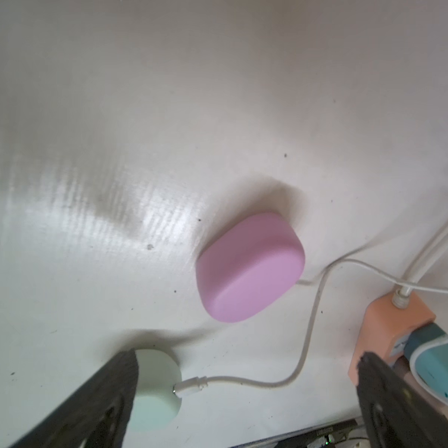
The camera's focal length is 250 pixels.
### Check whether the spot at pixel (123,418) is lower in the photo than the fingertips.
Yes.

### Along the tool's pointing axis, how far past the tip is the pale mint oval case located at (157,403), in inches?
Still 1.0 inches.

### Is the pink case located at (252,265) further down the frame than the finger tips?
No.

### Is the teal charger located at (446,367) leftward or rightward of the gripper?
Right, as far as I can tell.

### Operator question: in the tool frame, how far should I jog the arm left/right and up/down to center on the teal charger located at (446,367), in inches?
Shift 6.2 inches to the right and 3.8 inches down.

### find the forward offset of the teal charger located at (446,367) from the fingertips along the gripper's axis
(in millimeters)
About 65 millimeters, forward only.

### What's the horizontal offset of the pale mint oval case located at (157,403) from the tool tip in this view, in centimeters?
Just about 5.4 centimeters to the left.

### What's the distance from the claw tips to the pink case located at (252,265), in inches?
Something like 1.5 inches.

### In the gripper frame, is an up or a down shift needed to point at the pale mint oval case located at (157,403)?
Shift down.

